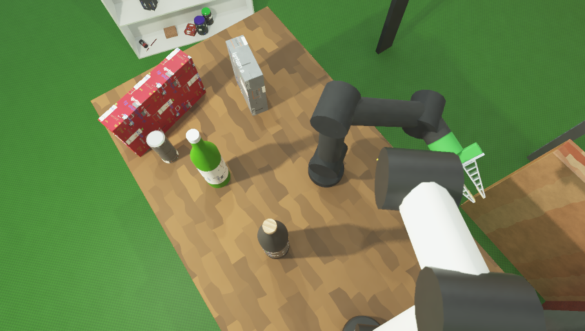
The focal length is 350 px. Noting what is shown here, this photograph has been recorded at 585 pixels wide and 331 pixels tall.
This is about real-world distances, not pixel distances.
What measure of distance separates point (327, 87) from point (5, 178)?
7.391 feet

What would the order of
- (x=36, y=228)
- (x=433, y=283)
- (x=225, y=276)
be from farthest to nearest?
1. (x=36, y=228)
2. (x=225, y=276)
3. (x=433, y=283)

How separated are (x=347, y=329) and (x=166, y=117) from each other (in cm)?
83.0

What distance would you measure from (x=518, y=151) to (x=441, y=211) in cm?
209.9

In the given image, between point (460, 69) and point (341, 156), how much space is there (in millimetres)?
1802

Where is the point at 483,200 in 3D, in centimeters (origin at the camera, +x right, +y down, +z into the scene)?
(98.1, 17.9, 177.9)

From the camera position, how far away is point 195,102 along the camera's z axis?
120.2 centimetres

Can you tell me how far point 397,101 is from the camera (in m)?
0.811

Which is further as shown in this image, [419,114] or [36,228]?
[36,228]

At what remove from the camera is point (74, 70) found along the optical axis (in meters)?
2.365

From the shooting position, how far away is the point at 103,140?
217.2cm

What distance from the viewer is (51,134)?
2.191 metres

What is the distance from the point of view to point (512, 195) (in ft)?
5.182

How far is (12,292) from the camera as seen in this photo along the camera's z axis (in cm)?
185.0

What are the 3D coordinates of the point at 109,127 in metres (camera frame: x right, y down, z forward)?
(-0.507, -0.106, 0.961)

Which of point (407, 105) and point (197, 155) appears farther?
point (197, 155)

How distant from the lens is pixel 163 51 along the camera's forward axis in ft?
7.908

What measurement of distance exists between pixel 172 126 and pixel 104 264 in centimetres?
117.1

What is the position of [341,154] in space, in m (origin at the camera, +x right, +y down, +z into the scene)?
(0.139, -0.030, 0.978)

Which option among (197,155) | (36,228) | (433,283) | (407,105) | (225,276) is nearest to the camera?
(433,283)

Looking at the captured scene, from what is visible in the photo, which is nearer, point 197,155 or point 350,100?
point 350,100

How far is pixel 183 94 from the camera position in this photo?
112.2 cm

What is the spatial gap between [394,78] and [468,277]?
214.7 centimetres
